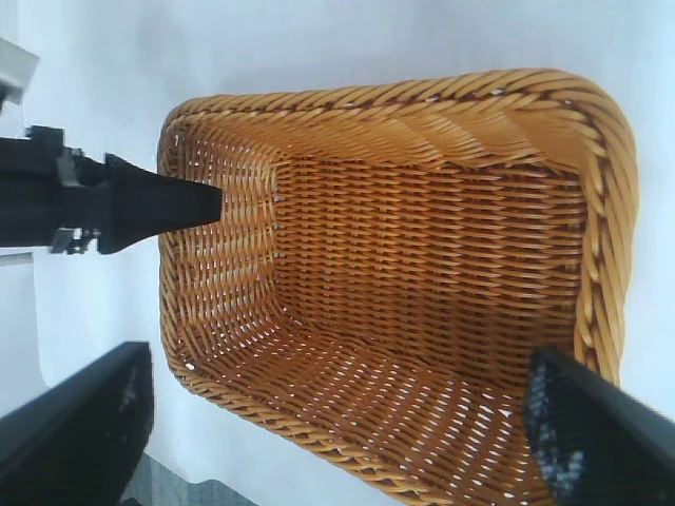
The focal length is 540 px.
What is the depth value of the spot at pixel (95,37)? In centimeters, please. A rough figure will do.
54 centimeters
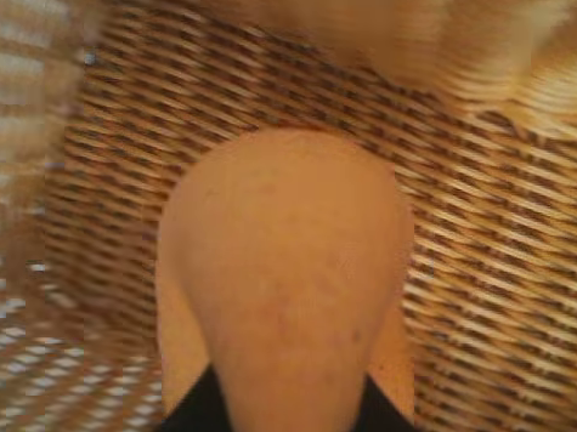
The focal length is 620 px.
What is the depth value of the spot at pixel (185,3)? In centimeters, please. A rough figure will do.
22 centimeters
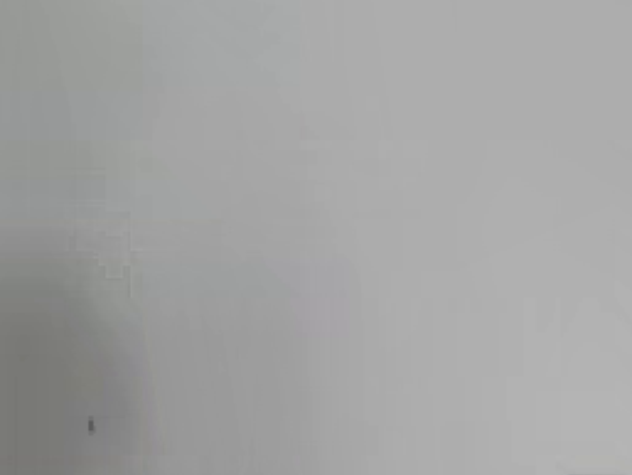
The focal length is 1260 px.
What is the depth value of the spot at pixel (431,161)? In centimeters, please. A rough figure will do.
30 centimeters
